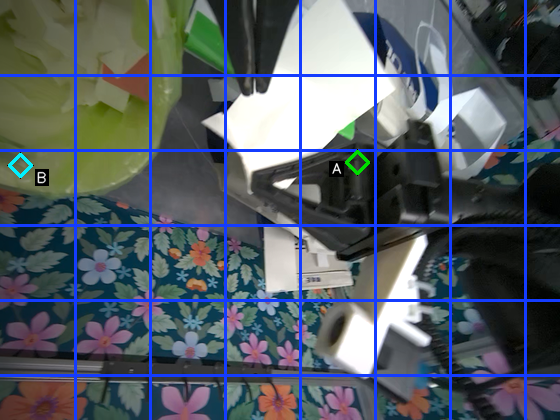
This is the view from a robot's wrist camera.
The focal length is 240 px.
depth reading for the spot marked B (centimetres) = 21.8
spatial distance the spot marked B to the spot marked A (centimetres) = 31.9
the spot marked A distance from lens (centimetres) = 15.7
